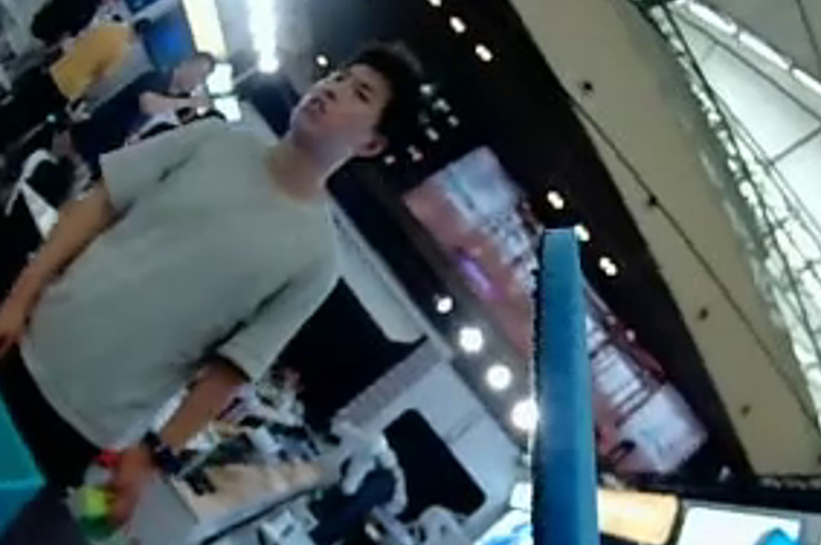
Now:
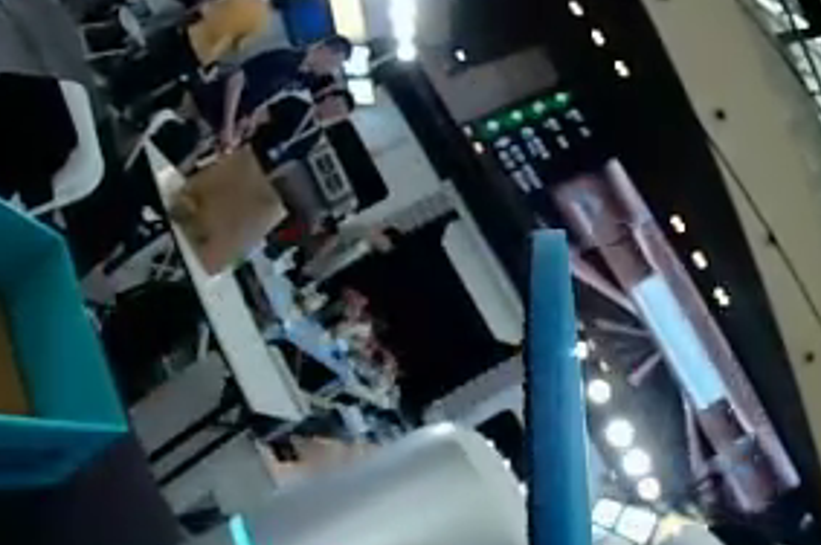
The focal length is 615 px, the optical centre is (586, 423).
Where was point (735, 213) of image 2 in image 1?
[612, 181]
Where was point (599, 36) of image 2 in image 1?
[458, 23]
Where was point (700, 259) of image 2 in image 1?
[583, 232]
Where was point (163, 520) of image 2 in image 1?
out of view
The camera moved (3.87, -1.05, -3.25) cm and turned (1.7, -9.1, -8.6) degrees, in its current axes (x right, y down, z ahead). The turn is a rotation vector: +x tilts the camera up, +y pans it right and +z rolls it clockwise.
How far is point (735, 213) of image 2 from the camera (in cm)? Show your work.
Same point in image 1: (612, 181)
Lens distortion: too large to triangulate
Estimated depth: about 609.8 cm
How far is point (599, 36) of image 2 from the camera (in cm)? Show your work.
Same point in image 1: (458, 23)
Lens distortion: too large to triangulate
Estimated depth: about 593.1 cm
